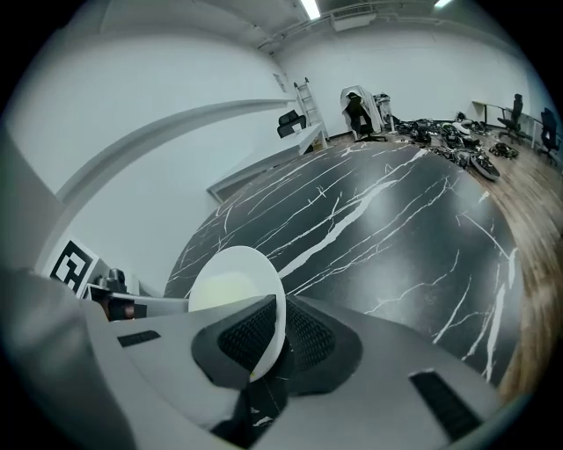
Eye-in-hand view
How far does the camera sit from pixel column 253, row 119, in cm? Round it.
about 173 centimetres
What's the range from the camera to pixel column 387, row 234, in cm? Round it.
about 14 centimetres
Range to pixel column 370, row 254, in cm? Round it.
about 13 centimetres
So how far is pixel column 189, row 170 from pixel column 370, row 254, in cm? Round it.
about 142 centimetres
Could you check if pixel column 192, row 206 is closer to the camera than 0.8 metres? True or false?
false
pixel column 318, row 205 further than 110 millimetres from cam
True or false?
true
